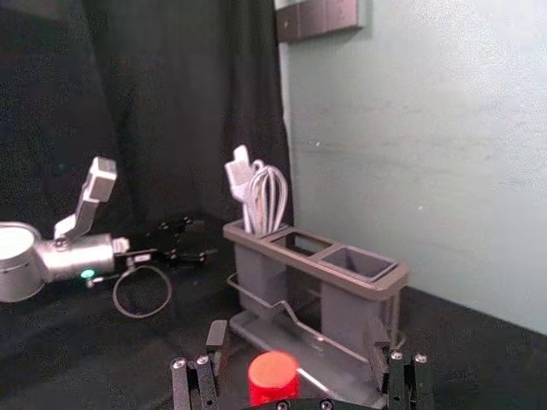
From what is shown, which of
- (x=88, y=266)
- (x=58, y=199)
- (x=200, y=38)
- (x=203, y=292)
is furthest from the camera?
(x=200, y=38)

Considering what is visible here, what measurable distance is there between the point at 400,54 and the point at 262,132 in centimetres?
43.5

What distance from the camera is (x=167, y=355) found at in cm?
45.4

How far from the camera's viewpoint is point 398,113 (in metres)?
0.81

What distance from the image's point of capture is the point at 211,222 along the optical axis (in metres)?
0.93

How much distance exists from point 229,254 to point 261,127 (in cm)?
45.4

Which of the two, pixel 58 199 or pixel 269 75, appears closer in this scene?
pixel 58 199

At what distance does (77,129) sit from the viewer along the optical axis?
79.6cm

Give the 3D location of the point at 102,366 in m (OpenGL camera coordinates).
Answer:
(-0.228, -0.214, -0.445)

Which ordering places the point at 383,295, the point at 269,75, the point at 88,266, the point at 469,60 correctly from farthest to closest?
the point at 269,75 → the point at 469,60 → the point at 88,266 → the point at 383,295

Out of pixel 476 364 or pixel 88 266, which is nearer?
pixel 476 364

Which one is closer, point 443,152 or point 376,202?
point 443,152

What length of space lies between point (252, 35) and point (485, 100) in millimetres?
619

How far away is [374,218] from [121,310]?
2.209 ft

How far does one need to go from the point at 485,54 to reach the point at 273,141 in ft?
1.88

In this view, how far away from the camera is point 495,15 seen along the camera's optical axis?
2.054 ft

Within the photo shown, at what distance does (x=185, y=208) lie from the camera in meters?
1.02

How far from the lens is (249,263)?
0.43m

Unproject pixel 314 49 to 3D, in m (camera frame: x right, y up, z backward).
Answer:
(0.113, 0.430, -0.923)

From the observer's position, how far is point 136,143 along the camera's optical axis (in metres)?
0.89

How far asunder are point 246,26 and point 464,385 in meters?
0.95

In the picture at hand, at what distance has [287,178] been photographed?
1.07 meters

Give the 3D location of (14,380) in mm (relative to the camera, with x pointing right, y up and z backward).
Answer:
(-338, -229, -437)
